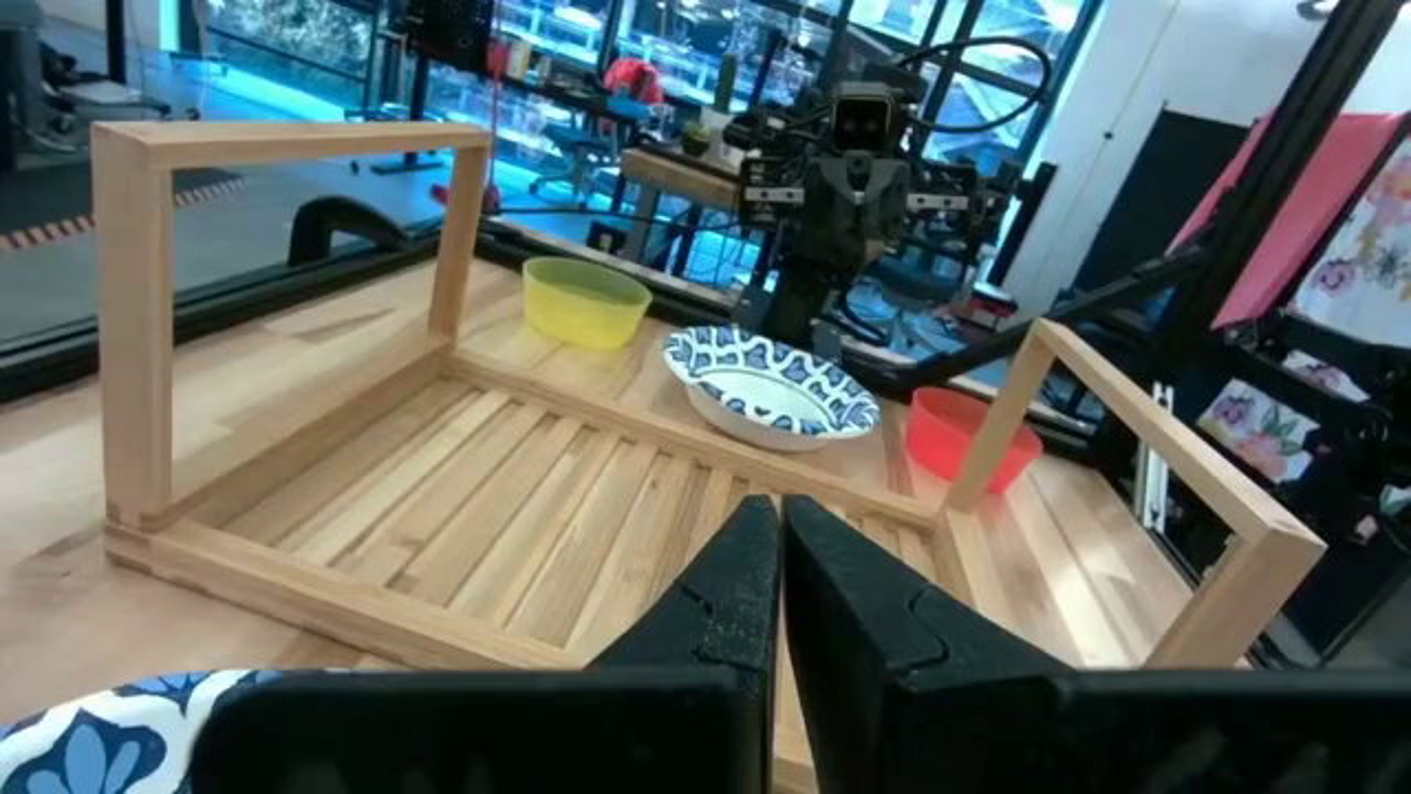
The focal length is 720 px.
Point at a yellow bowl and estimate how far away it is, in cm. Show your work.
Pixel: (585, 301)
Edge pixels: (524, 286), (638, 320)
Span in pixels = sqrt((638 - 524)^2 + (320 - 286)^2) = 119 px
True span: about 10.5 cm
Distance from the camera = focal length * true span / span in pixels = 720 * 10.5 / 119 = 63.5 cm
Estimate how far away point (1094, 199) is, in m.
5.079
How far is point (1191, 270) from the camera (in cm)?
68.7
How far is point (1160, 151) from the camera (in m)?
4.765
